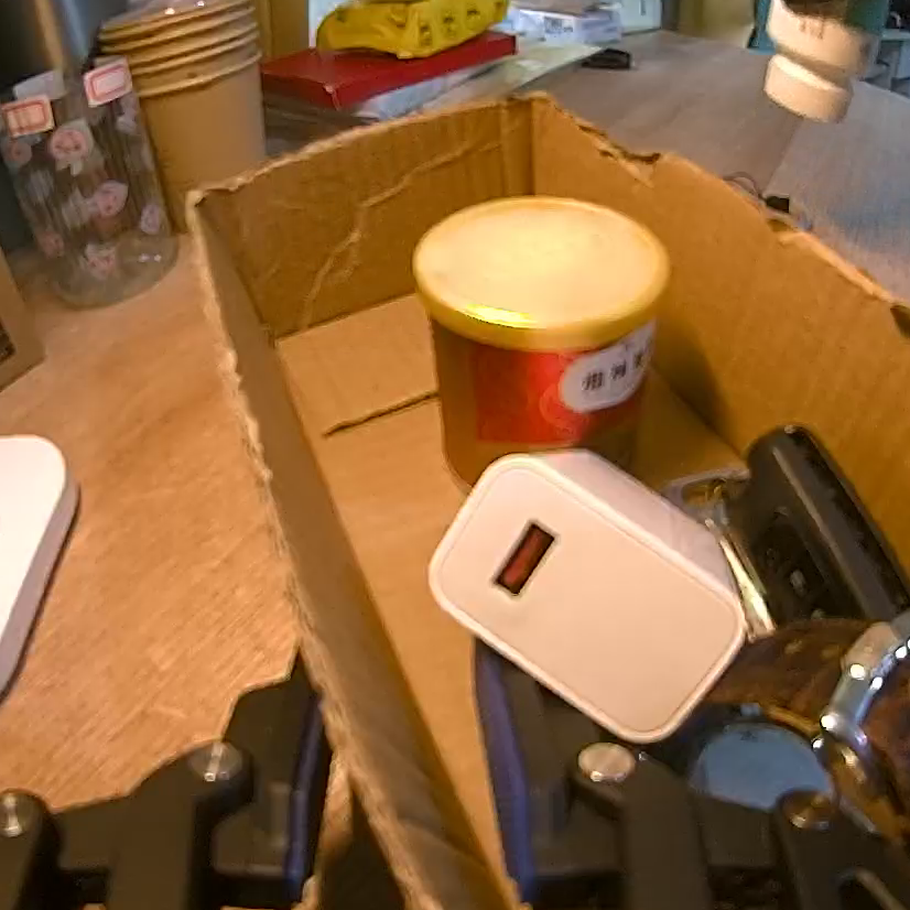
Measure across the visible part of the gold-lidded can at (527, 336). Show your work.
Actual span ~ 4.7 cm
Edge pixels: (434, 347), (653, 322)
Span in the image = sqrt((653 - 434)**2 + (347 - 322)**2) = 220 px
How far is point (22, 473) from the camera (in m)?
0.19
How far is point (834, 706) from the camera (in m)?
0.06
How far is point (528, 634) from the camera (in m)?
0.10
